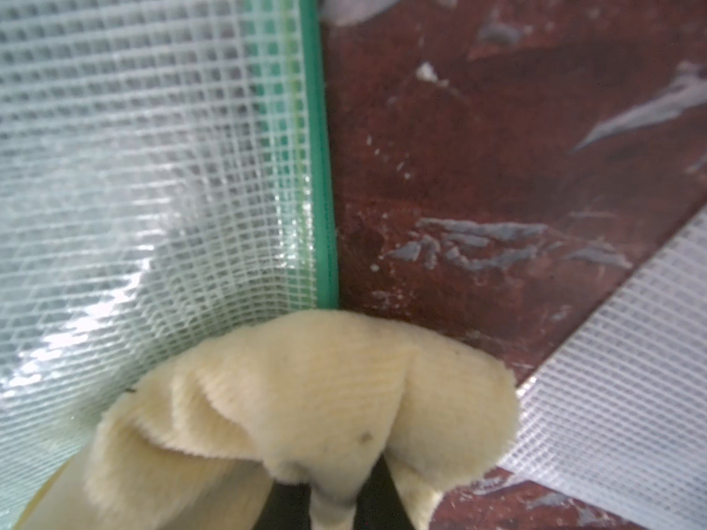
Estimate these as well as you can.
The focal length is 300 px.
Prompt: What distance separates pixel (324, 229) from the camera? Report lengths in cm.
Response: About 7.4 cm from the camera.

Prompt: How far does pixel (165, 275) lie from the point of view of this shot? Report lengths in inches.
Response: 2.6 in, roughly.

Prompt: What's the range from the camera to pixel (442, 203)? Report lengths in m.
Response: I'd estimate 0.071 m.

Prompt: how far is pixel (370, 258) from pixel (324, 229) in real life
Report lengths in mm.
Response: That's roughly 14 mm.

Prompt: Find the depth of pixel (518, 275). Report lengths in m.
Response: Its depth is about 0.078 m.

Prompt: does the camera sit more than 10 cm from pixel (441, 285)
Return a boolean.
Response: False

